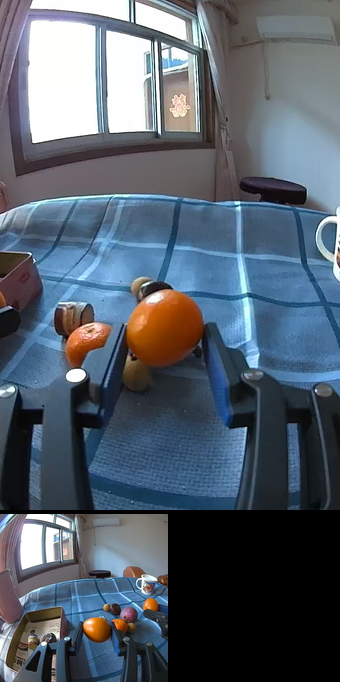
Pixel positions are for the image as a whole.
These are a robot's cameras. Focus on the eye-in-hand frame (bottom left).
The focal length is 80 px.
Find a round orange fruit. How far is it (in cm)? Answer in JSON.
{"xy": [97, 629], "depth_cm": 9.2}
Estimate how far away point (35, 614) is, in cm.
20.5
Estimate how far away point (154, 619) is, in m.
0.112
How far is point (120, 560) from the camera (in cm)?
214.5
